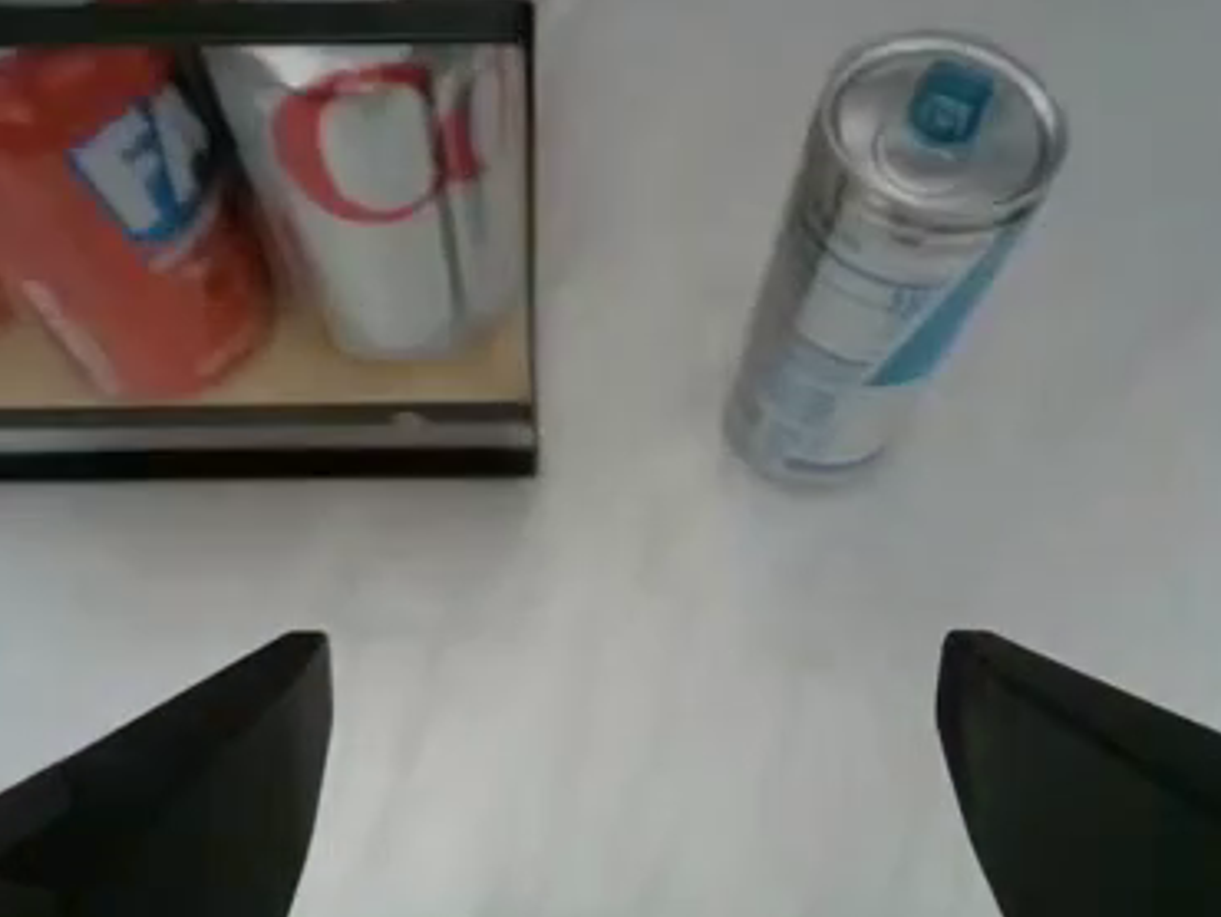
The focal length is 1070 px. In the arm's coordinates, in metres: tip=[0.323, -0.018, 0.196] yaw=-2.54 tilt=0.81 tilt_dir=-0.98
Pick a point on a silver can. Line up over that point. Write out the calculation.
Silver can: at (938, 133)
Where the gripper would land: (563, 890)
Gap right in the picture: about 0.077 m
Gap up in the picture: about 0.135 m
Picture right, in the arm's axes = (cos(yaw), sin(yaw)) = (cos(-2.54), sin(-2.54)) = (-0.824, -0.566)
Picture up, in the arm's axes = (-sin(yaw), cos(yaw)) = (0.566, -0.824)
Move = gap right * picture right + gap up * picture up = 0.077 * (-0.824, -0.566) + 0.135 * (0.566, -0.824) = (0.013, -0.155) m
Goal = tip + move = (0.323, -0.018) + (0.013, -0.155) = (0.336, -0.173) m
Length of the move = sqrt(0.013^2 + (-0.155)^2) = 0.156 m
Lined up before moving (within 0.02 m)? 0.156 >= 0.02, so no
